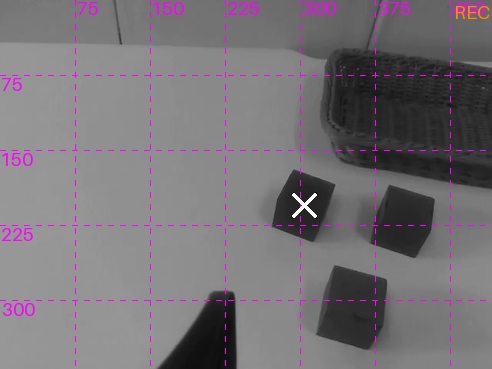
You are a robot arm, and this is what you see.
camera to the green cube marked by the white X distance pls 0.483 m
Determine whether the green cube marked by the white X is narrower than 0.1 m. yes
